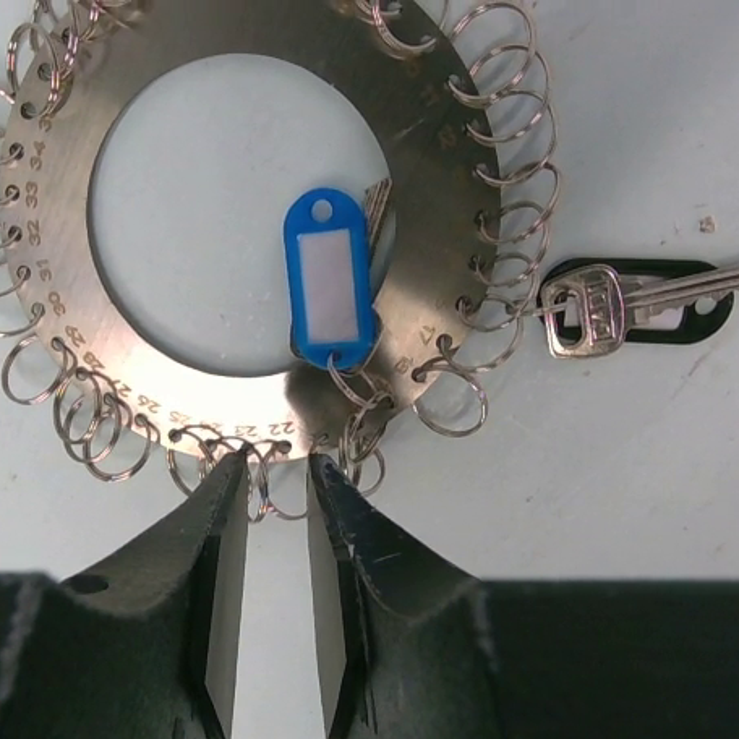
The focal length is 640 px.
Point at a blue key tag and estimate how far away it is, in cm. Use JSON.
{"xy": [326, 226], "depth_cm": 17.1}
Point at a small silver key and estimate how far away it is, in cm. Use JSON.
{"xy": [610, 308], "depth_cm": 16.8}
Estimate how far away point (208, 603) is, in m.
0.076
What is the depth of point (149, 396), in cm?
19.4
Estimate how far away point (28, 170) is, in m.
0.180
